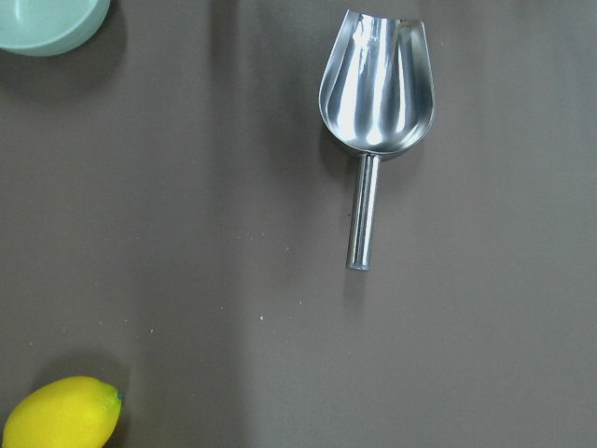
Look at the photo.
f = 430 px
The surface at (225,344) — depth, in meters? 0.382 meters
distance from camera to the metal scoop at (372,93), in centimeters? 38.0 centimeters
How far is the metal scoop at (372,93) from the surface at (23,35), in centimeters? 31.6 centimeters
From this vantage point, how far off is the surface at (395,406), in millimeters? 380 millimeters
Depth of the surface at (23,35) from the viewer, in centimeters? 38.4 centimeters
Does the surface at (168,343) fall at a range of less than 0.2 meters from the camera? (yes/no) no
